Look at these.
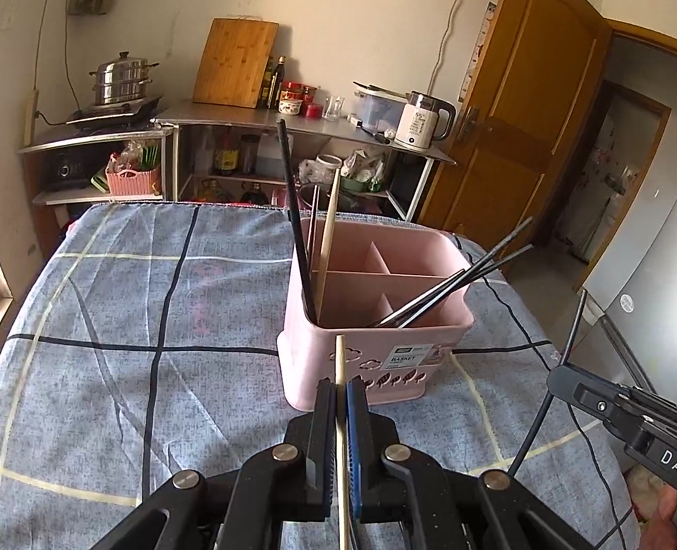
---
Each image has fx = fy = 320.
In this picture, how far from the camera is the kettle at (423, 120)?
Its depth is about 112.1 centimeters.
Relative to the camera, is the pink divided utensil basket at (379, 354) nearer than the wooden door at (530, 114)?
Yes.
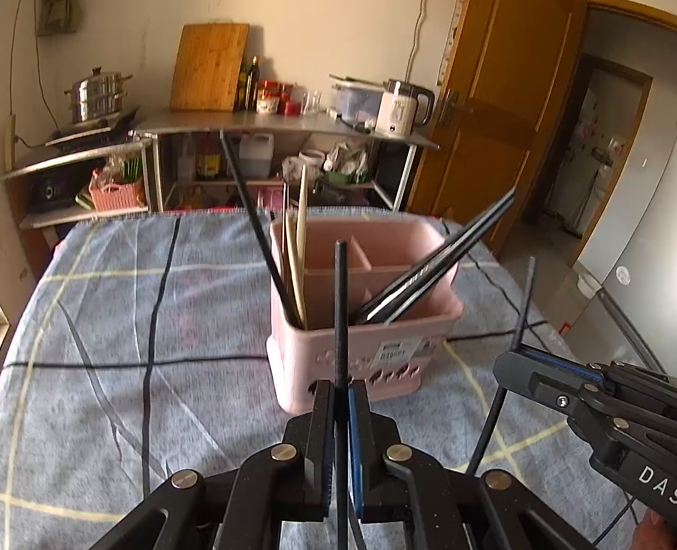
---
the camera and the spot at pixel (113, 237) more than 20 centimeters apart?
Yes.
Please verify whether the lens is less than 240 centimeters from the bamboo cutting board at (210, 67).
Yes.
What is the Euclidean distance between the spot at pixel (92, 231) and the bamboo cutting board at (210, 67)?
I get 112.4 centimeters.
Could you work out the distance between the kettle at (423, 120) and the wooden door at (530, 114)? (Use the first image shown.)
Somewhere around 64.3 centimeters.
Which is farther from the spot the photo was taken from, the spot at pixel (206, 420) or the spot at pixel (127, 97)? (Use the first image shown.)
The spot at pixel (127, 97) is further.
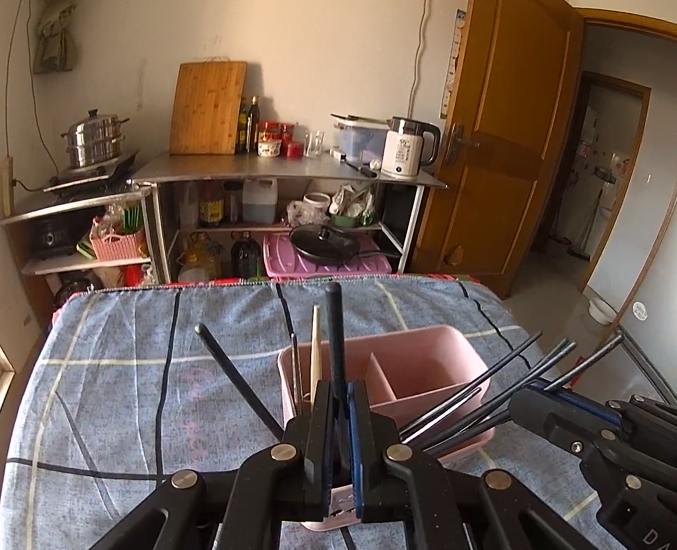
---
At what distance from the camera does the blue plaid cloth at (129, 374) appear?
The blue plaid cloth at (129, 374) sits about 31.4 centimeters away.
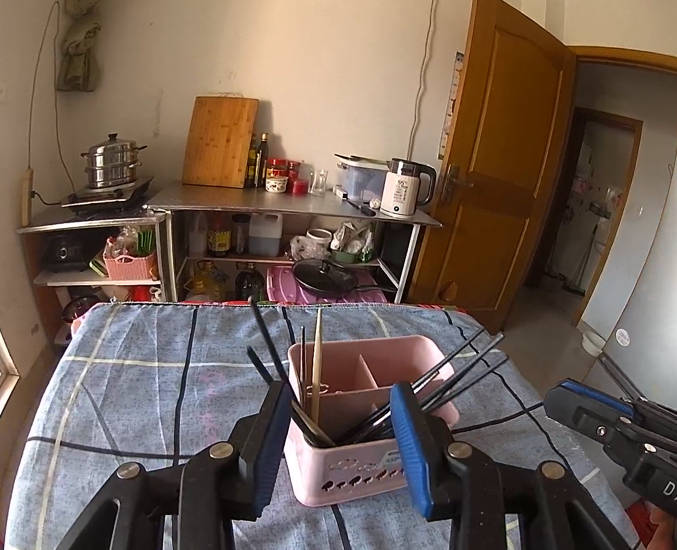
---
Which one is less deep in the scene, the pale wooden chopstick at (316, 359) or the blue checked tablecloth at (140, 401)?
The closer one is the pale wooden chopstick.
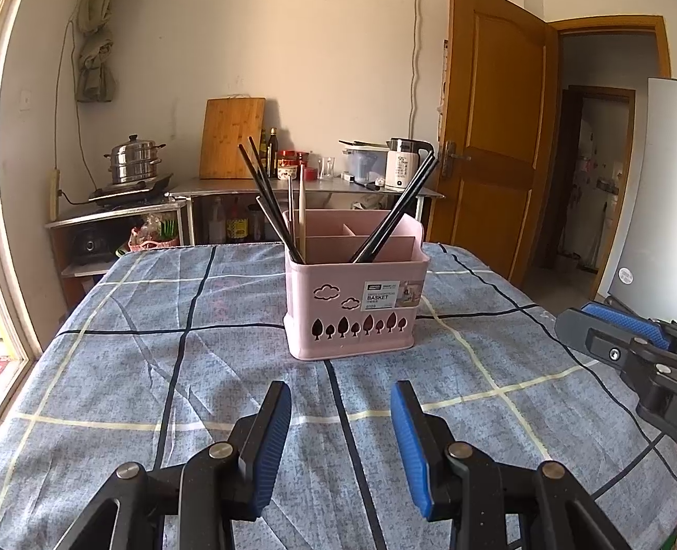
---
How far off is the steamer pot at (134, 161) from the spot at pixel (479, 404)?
Around 152.8 centimeters.
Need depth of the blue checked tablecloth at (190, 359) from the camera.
I'd estimate 31.4 centimeters.
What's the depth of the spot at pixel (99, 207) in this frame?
Approximately 110.3 centimeters.
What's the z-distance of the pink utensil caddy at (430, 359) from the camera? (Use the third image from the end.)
About 25.6 centimeters.
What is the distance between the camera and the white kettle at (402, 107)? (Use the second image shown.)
Approximately 110.8 centimeters.
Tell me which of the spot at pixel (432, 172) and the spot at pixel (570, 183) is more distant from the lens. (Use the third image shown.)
The spot at pixel (570, 183) is the more distant one.
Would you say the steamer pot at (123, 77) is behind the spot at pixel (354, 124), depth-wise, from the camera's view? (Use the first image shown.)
No.
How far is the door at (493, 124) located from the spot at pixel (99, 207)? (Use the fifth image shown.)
They're about 191.8 centimeters apart.
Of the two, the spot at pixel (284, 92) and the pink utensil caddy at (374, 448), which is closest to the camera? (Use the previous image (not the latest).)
The nearer one is the pink utensil caddy at (374, 448).
